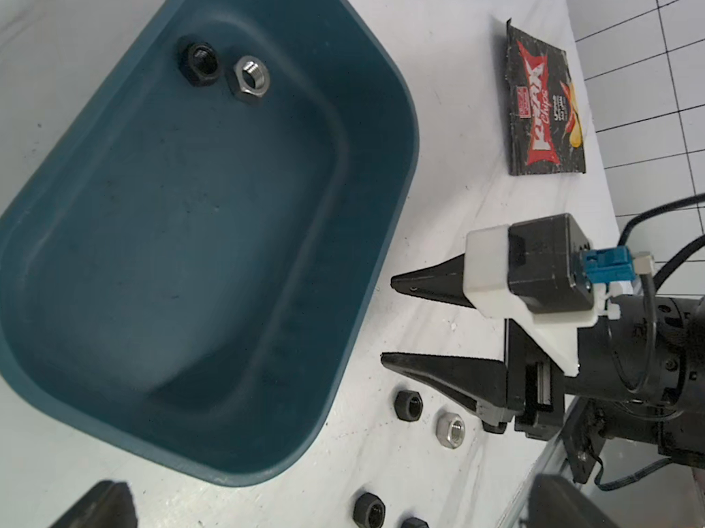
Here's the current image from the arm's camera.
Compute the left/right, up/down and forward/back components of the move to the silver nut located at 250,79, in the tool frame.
Left 0.043 m, up 0.040 m, forward 0.242 m.
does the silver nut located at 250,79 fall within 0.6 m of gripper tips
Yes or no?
Yes.
